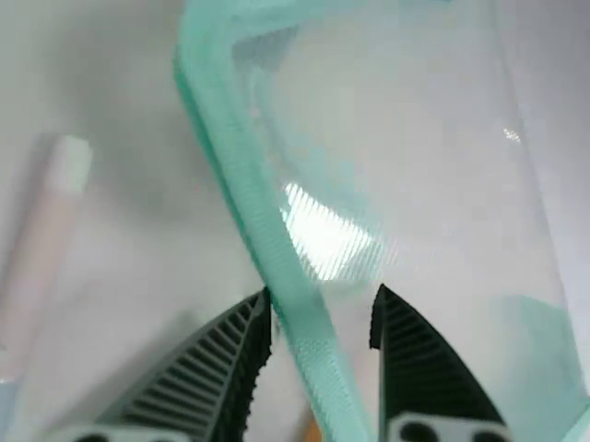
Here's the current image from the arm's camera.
depth diff pixel [340, 177] - pixel [27, 307] - 5cm.
est. distance pixel [27, 307] to pixel [340, 177] - 12cm.
distance camera to pixel [101, 146] - 14cm.
pixel [135, 214] range from camera - 14cm.
depth difference (pixel [400, 202] farther than pixel [103, 95]) - 5cm.
sensor-to-pixel [14, 300] distance - 13cm.
